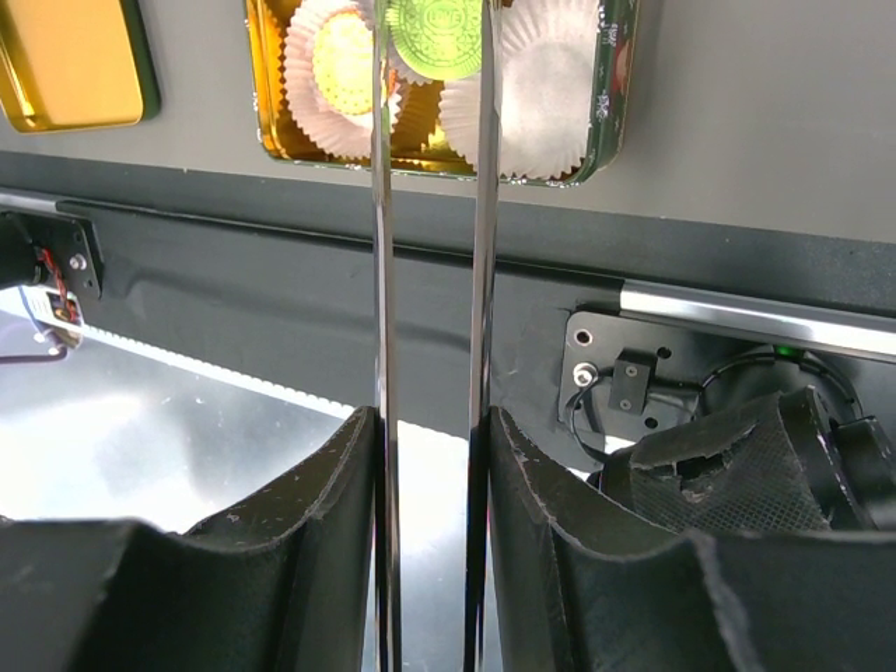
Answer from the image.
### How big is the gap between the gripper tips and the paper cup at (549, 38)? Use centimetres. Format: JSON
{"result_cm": 18.0}

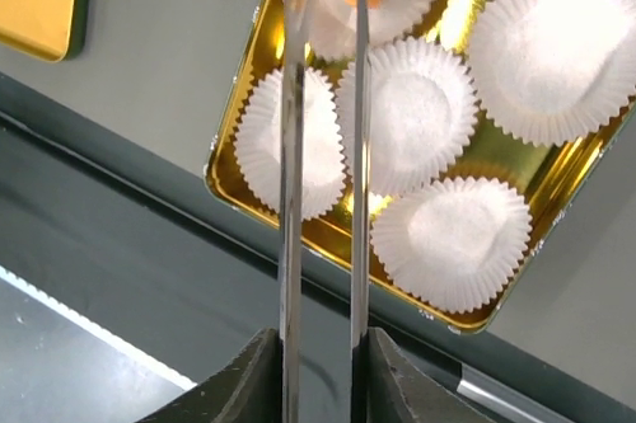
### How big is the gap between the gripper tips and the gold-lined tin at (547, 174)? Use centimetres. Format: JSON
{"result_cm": 16.5}

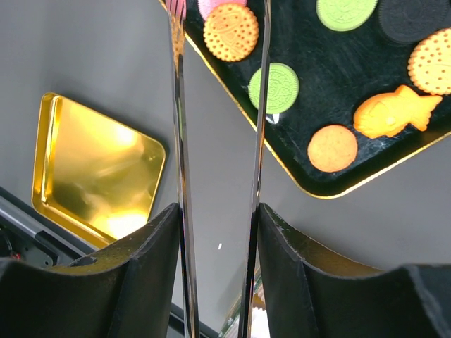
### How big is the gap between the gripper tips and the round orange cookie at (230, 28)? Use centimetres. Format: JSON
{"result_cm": 17.1}

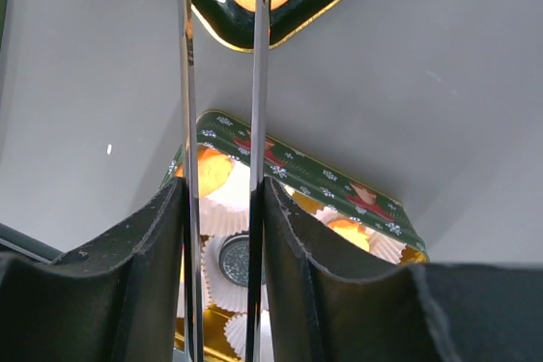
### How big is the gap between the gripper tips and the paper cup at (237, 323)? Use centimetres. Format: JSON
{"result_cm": 19.8}

